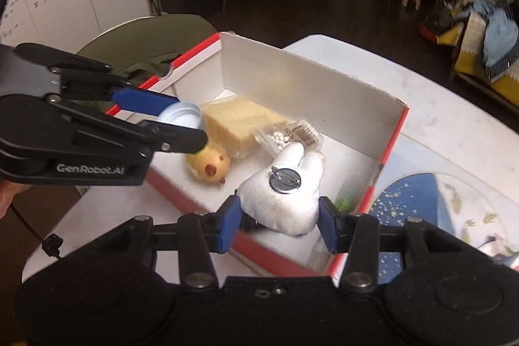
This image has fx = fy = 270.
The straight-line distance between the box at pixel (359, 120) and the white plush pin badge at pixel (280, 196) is 23 cm.
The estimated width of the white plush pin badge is 4 cm.
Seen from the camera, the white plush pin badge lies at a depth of 14 cm.
